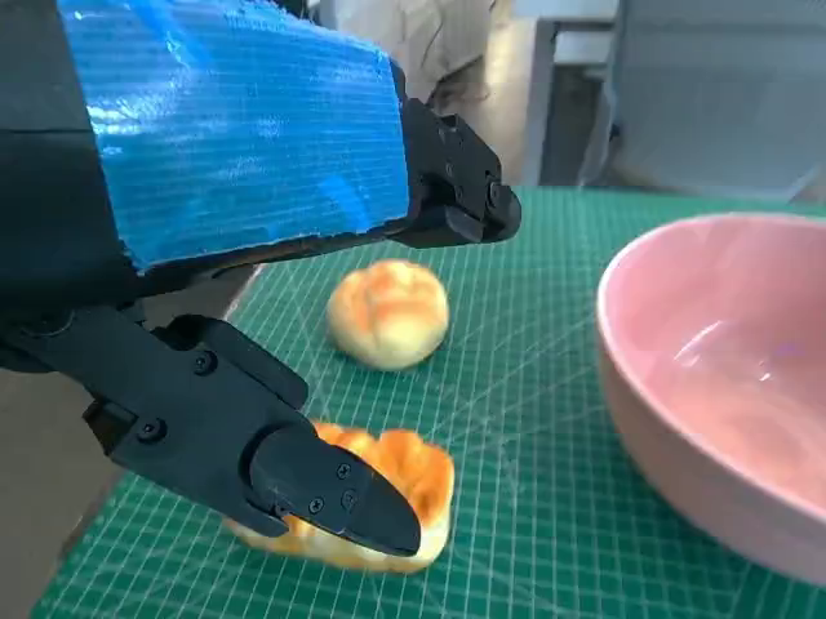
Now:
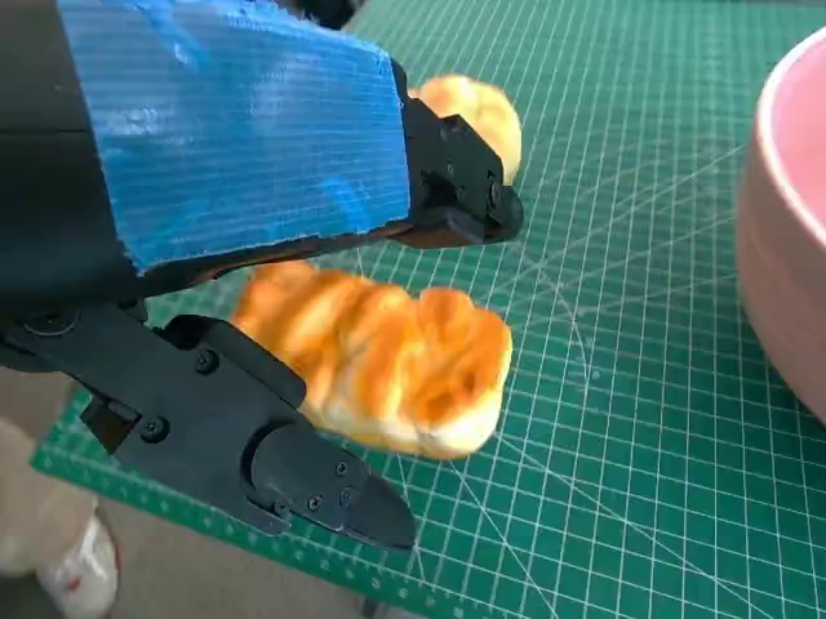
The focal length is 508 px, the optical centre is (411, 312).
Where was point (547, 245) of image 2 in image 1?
[475, 387]
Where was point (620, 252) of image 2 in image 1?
[530, 388]
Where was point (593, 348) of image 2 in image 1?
[517, 468]
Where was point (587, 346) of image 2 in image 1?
[513, 466]
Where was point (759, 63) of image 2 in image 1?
[618, 238]
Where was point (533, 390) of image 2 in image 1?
[474, 506]
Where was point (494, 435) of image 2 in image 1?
[446, 548]
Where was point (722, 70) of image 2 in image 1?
[592, 243]
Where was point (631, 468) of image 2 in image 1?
[555, 563]
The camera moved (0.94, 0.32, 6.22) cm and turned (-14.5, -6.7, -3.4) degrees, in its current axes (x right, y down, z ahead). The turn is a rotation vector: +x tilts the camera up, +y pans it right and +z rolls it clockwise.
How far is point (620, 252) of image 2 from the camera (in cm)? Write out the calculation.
In image 1: (530, 388)
Lens distortion: small
With the camera's turn undone = (530, 388) rotated by (14.5, 6.7, 3.4) degrees = (593, 268)
Disparity in x = 593 − 620 = -27 px
Pixels from centre = 593 − 411 = 182 px
Depth = (focal length × move right − pixels from centre × move ahead) ÷ disparity = (508 × 0.94 − 182 × 6.22) ÷ (-27) = (477.52 − 1132.04) ÷ (-27) = -654.52 ÷ (-27) = 24.2 cm
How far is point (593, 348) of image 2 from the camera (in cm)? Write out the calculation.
In image 1: (517, 468)
Lens distortion: small
With the camera's turn undone = (517, 468) rotated by (14.5, 6.7, 3.4) degrees = (569, 345)
Disparity in x = 569 − 593 = -24 px
Pixels from centre = 569 − 411 = 158 px
Depth = (focal length × move right − pixels from centre × move ahead) ÷ disparity = (508 × 0.94 − 158 × 6.22) ÷ (-24) = (477.52 − 982.76) ÷ (-24) = -505.24 ÷ (-24) = 21.1 cm
